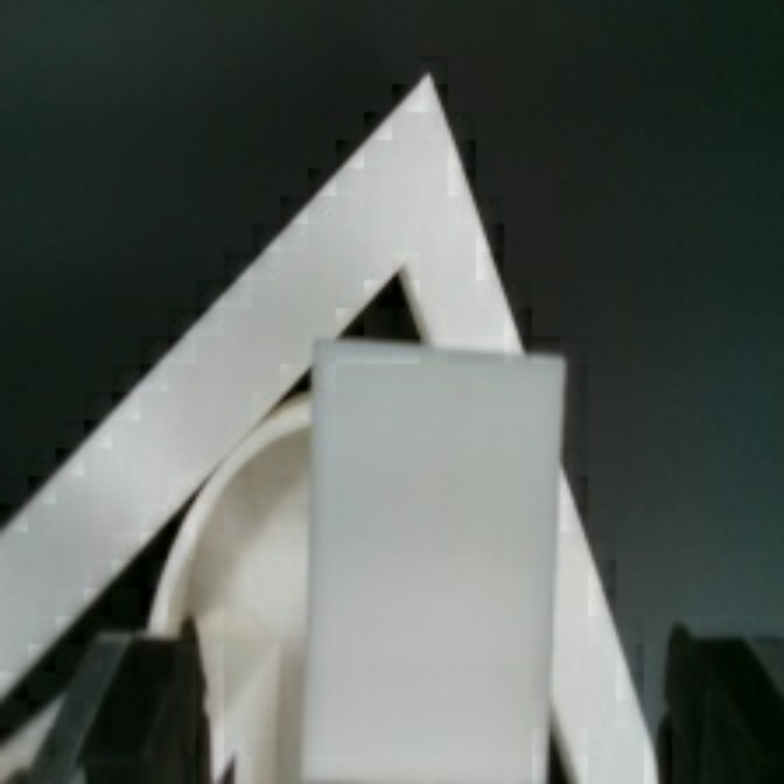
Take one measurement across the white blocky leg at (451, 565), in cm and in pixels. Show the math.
Real size: about 3.5 cm
Endpoints: (308, 561), (553, 569)
Apparent size = sqrt((553 - 308)^2 + (569 - 561)^2) = 245 px
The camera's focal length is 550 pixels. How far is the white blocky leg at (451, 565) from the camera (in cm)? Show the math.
Distance = focal length * real size / apparent size = 550 * 3.5 / 245 = 7.9 cm
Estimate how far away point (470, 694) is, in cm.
7.9
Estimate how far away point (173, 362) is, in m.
0.140
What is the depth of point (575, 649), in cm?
15.5
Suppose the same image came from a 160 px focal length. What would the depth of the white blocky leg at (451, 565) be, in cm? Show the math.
Distance = focal length * real size / apparent size = 160 * 3.5 / 245 = 2.3 cm
